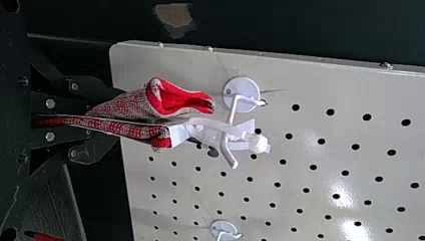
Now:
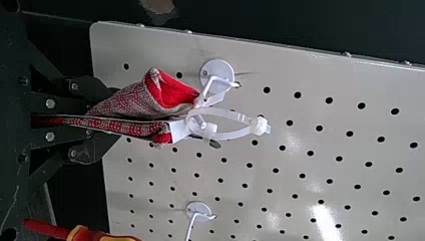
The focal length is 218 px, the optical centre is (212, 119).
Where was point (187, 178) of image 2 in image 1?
[212, 196]
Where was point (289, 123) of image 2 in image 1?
[320, 141]
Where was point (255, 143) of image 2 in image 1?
[283, 162]
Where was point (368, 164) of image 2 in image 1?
[414, 185]
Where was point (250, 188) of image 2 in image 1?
[278, 208]
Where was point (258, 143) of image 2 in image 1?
[286, 162]
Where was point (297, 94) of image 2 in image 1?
[329, 112]
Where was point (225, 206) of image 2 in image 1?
[251, 225]
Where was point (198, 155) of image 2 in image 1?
[223, 174]
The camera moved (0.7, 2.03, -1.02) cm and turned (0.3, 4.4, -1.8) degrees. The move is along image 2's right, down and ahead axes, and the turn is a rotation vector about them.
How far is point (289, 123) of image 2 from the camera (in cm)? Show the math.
Match in image 1: (320, 141)
Lens distortion: small
With the camera's turn undone = (320, 141) rotated by (-0.3, -4.4, 1.8) degrees = (299, 144)
Shift in y = 144 - 123 = 21 px
Pixels from centre = 144 - 119 = 25 px
Depth = (focal length · move down - pixels from centre · move ahead) / shift = (218 · 2.03 - 25 · (-1.02)) / 21 = (442.54 - (-25.5)) / 21 = 468.04 / 21 = 22.3 cm
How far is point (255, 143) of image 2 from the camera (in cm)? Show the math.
Match in image 1: (283, 162)
Lens distortion: small
With the camera's turn undone = (283, 162) rotated by (-0.3, -4.4, 1.8) degrees = (264, 164)
Shift in y = 164 - 143 = 21 px
Pixels from centre = 164 - 119 = 45 px
Depth = (focal length · move down - pixels from centre · move ahead) / shift = (218 · 2.03 - 45 · (-1.02)) / 21 = (442.54 - (-45.9)) / 21 = 488.44 / 21 = 23.3 cm
